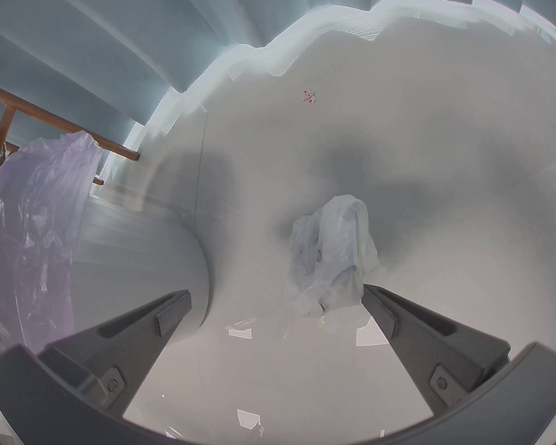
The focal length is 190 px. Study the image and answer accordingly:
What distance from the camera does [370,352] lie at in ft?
0.490

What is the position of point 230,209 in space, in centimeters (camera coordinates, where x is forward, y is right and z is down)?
(25.5, -6.7, -1.8)

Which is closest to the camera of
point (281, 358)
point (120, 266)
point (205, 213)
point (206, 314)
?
point (120, 266)

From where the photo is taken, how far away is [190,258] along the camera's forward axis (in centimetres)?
22.9

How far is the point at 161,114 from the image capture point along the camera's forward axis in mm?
452

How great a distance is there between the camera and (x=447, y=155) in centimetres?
14.6

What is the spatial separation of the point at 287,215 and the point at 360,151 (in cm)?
11.1

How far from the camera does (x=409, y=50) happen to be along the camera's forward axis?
172 mm

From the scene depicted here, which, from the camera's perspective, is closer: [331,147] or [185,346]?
[331,147]

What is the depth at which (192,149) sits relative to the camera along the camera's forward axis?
1.083 feet

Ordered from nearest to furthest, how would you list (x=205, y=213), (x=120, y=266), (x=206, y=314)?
(x=120, y=266), (x=206, y=314), (x=205, y=213)

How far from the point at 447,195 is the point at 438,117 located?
0.320ft

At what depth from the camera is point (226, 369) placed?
209 millimetres

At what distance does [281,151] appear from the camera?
23.6cm

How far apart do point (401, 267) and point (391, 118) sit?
16.7 cm

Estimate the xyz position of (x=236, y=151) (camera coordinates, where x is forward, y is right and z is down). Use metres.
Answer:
(0.273, -0.064, -0.110)

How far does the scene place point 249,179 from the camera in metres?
0.250

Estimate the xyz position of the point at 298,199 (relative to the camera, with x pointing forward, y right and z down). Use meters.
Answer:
(0.213, 0.023, -0.027)

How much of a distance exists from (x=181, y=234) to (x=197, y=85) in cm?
37.8

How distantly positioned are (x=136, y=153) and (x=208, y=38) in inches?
14.77

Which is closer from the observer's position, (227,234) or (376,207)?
(376,207)

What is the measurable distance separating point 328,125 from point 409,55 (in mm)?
182
